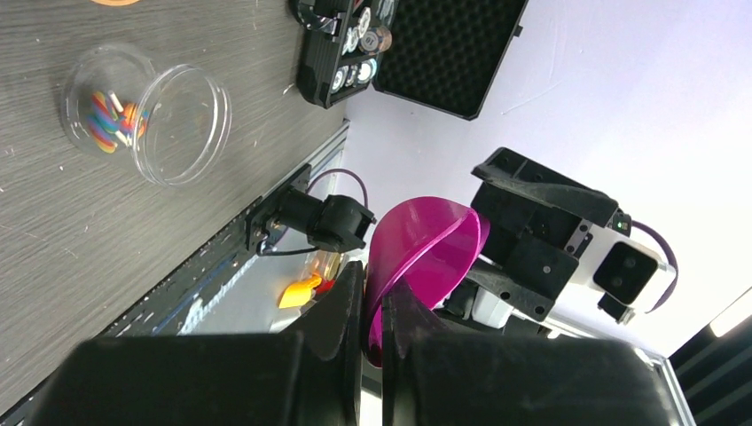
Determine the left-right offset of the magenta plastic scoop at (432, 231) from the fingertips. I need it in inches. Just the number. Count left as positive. -0.8
